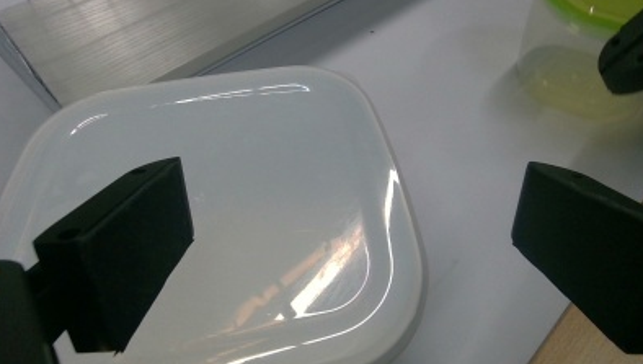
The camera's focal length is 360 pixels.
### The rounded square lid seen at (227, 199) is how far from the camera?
0.183m

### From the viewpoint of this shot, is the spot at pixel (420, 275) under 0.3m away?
yes

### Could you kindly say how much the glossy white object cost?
Sorry, the photo can't show its price.

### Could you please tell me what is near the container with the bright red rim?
Its rim is green, not red.

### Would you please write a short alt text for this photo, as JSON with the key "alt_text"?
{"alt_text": "Close-up from a gripper camera of a glossy white rounded-square object on a pale surface, with black gripper fingers on both sides."}

